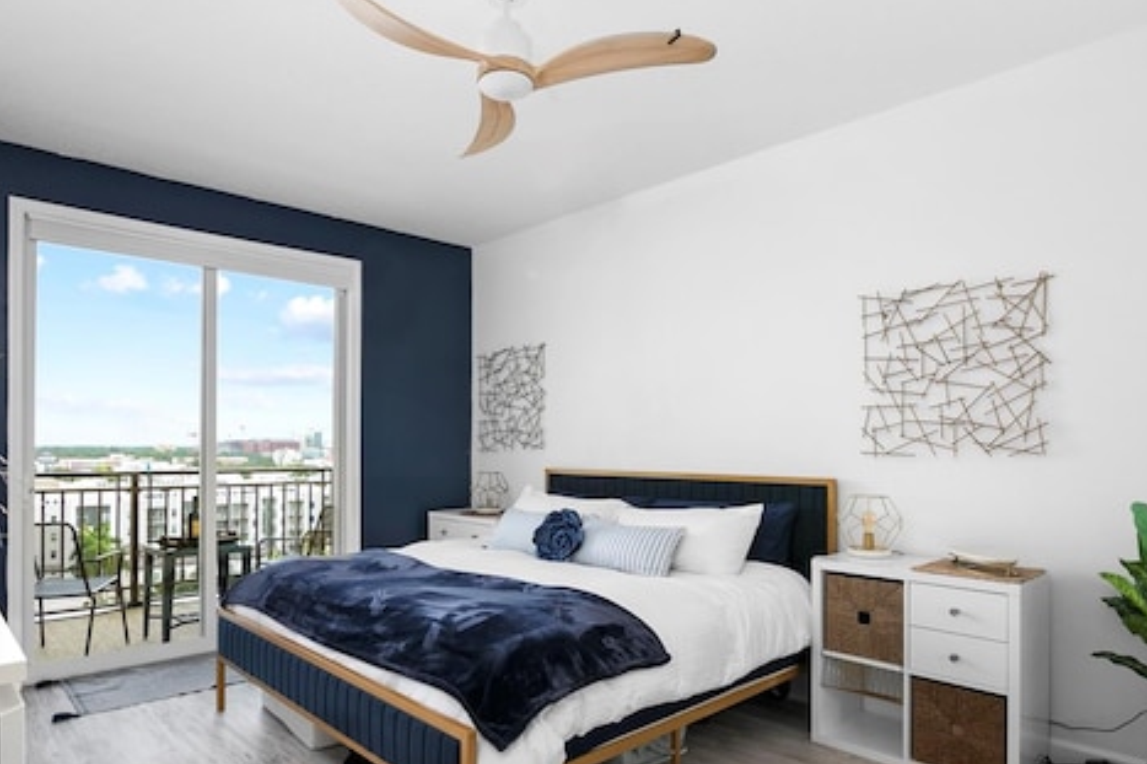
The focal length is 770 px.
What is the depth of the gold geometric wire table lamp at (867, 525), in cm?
356.1
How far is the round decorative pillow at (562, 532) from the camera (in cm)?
375.2
